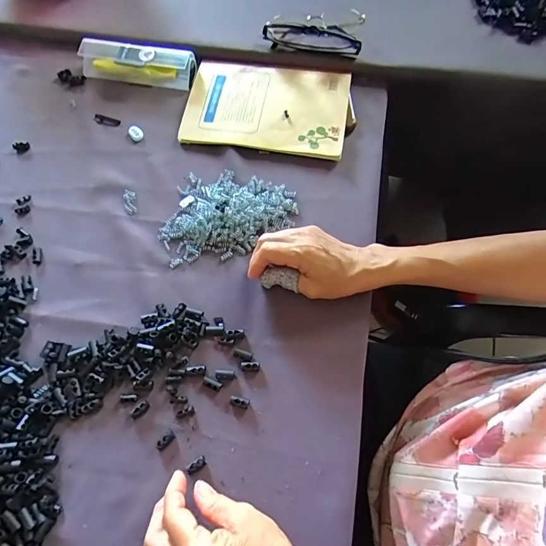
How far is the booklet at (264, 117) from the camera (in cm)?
47.9
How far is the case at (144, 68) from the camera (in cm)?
50.5
